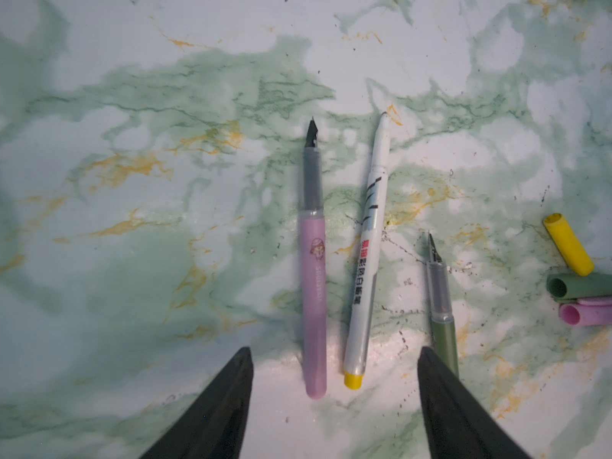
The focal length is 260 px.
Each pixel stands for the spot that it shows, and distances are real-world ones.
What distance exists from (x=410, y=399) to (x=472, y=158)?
0.442 ft

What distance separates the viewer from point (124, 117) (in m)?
0.114

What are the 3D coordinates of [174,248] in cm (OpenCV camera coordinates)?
(-5.6, 0.7, 12.0)

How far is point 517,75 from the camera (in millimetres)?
144

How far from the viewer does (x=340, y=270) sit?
5.23 inches

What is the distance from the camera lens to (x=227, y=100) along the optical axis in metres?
0.119

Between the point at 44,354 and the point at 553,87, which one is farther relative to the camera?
the point at 553,87

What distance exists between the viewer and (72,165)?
112 mm

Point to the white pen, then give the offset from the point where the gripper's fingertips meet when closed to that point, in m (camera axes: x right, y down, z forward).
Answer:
(366, 254), offset (0.020, -0.033, 0.028)

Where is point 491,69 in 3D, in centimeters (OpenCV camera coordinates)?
(11.4, -9.2, 14.0)

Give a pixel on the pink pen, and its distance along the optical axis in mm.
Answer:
[314, 278], 120 mm

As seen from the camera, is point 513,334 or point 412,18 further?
point 513,334

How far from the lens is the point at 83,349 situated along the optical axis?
11.7 cm

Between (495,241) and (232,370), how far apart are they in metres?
0.156

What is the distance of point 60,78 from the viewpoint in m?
0.110

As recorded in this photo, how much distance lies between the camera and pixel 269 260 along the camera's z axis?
0.127 metres

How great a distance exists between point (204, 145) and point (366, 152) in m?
0.078

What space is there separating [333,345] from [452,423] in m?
0.071
